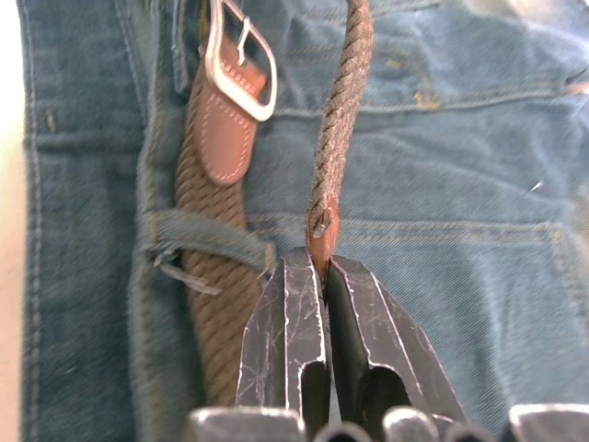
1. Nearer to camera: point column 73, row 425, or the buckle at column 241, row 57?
point column 73, row 425
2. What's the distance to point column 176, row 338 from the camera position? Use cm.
12.0 cm
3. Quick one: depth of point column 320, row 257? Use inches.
3.6 in
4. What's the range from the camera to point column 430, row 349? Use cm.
6.4 cm
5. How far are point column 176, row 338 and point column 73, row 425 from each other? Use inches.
1.4 in
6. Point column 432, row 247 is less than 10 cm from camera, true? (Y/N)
N
